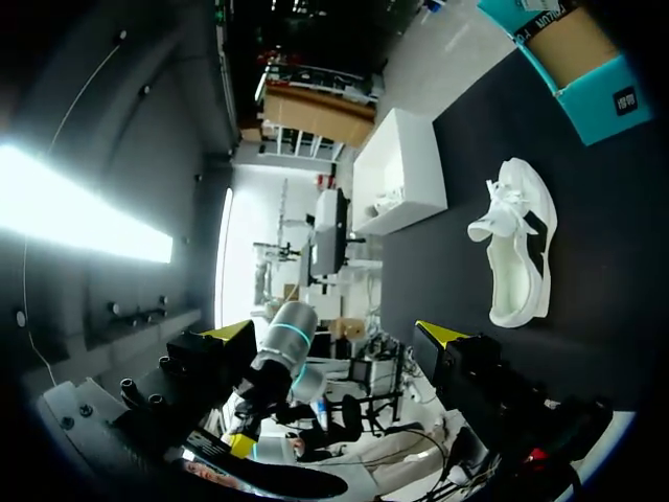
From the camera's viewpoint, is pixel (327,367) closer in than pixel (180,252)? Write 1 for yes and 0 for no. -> 1
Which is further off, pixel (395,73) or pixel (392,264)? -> pixel (395,73)
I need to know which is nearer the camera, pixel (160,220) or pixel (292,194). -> pixel (160,220)
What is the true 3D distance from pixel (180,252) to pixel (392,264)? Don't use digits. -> fourteen feet
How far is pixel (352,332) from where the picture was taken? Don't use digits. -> nine feet
